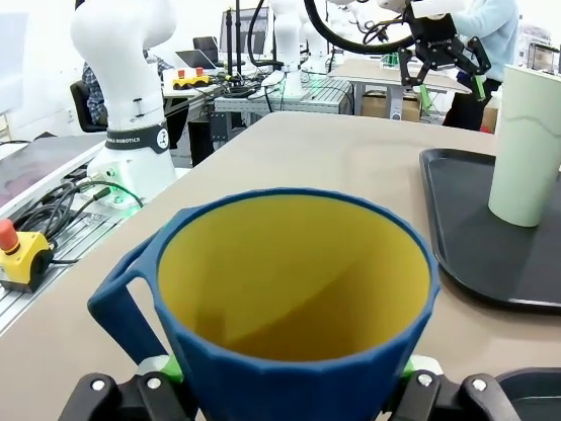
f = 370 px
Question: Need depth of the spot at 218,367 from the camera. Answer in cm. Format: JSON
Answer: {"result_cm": 7}

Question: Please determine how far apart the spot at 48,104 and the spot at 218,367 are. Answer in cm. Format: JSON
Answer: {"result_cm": 329}

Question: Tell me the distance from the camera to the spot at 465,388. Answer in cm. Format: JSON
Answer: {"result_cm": 8}

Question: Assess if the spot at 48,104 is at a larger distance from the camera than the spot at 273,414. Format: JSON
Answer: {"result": true}

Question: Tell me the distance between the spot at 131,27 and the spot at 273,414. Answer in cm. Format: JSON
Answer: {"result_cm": 61}

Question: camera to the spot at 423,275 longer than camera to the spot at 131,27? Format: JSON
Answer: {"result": false}

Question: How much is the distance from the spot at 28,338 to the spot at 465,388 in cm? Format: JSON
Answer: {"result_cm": 27}

